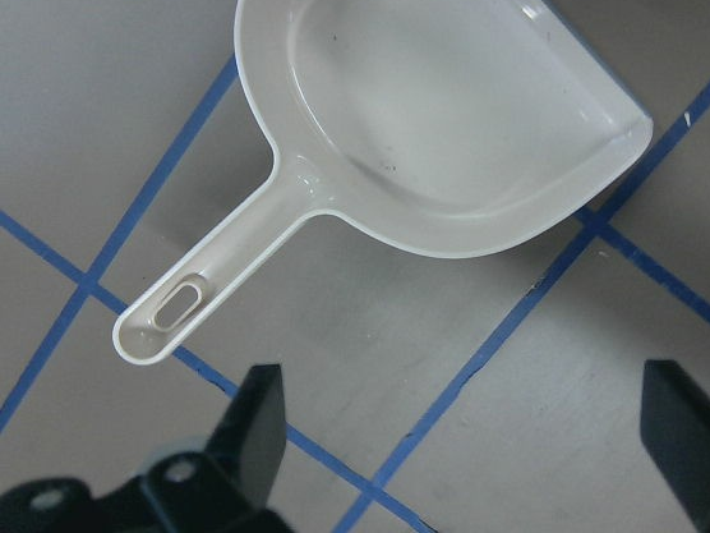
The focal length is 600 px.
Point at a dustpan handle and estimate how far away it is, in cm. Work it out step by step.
Pixel: (188, 293)
Edges: (121, 356), (314, 173)
Apparent size = sqrt((314 - 121)^2 + (356 - 173)^2) = 266 px
Real size: about 13.6 cm
Depth = focal length * real size / apparent size = 600 * 13.6 / 266 = 30.7 cm
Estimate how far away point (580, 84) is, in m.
0.351
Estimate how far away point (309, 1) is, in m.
0.352
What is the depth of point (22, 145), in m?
0.385
